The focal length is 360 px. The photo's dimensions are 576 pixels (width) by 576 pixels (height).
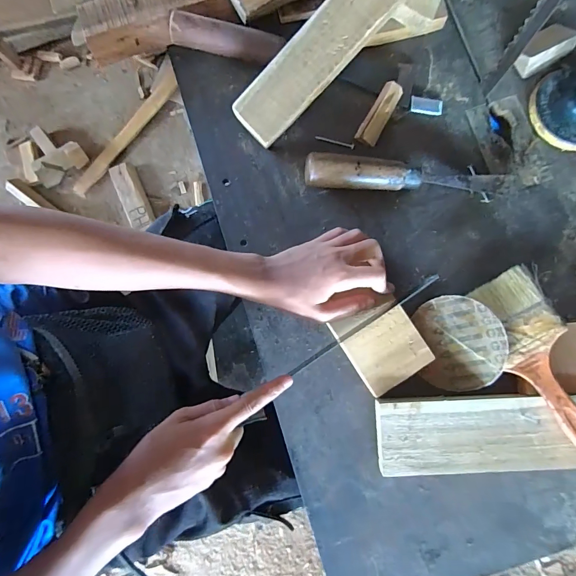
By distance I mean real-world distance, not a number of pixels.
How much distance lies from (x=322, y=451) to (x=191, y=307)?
0.205m

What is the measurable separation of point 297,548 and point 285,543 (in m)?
0.038

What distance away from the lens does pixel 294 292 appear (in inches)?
12.77

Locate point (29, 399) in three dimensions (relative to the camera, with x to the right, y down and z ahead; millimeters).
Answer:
(-195, 84, 269)

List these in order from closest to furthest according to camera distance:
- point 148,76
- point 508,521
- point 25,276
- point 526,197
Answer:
1. point 25,276
2. point 508,521
3. point 526,197
4. point 148,76

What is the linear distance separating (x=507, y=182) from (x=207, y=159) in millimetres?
322

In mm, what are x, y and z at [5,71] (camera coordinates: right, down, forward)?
(-958, -735, 1215)

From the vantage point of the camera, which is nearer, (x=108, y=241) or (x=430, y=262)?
(x=108, y=241)

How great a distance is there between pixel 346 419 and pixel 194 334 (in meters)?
0.188

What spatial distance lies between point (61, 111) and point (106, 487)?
1.366 metres

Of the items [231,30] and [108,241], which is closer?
[108,241]

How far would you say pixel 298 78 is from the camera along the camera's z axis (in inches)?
13.13

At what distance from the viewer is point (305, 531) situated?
105.7cm

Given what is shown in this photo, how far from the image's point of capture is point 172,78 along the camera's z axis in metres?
1.198

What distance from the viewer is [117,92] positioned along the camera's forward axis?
1.228 meters

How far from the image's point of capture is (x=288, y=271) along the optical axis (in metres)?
0.328

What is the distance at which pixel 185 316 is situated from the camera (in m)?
0.397

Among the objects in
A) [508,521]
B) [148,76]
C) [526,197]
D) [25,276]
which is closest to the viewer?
[25,276]

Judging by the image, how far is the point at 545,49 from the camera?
14.97 inches

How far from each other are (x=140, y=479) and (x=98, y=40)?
0.434m

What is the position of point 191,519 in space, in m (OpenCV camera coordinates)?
(-0.094, 0.226, 0.348)

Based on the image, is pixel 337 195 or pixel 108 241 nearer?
pixel 108 241

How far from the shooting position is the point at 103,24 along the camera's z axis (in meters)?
0.384
